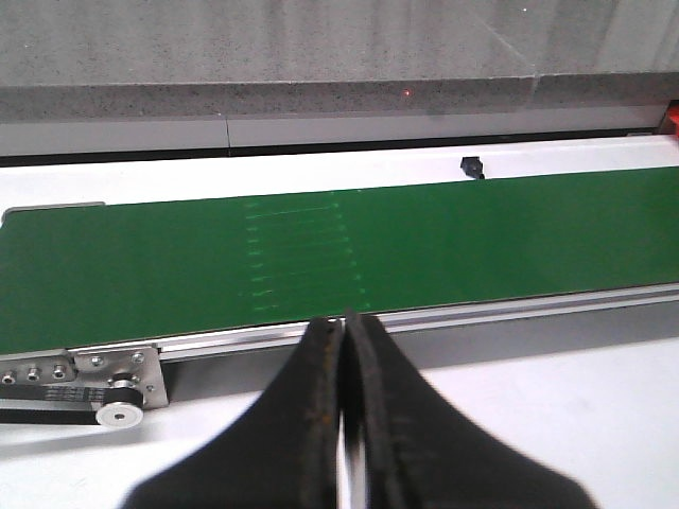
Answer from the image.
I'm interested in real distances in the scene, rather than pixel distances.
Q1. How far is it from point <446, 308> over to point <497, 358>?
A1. 8.8 cm

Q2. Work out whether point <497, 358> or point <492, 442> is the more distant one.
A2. Point <497, 358>

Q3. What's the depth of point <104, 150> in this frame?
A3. 61.4 cm

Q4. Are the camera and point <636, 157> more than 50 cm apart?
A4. Yes

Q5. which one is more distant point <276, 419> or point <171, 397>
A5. Point <171, 397>

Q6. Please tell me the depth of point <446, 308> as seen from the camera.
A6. 37.4 cm

